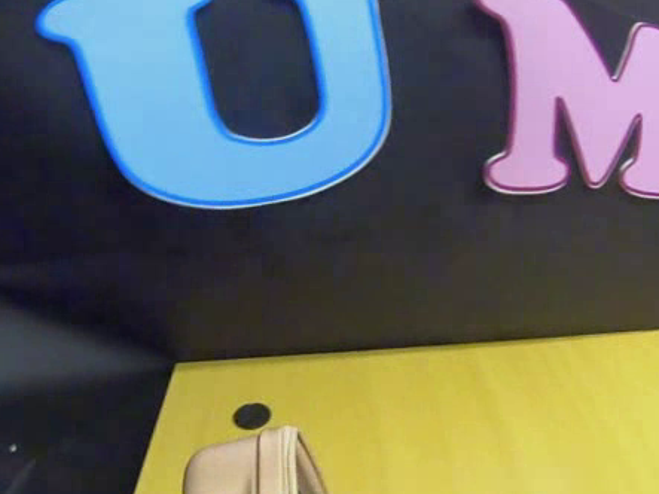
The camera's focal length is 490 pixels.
> wooden table visible? True or false?
True
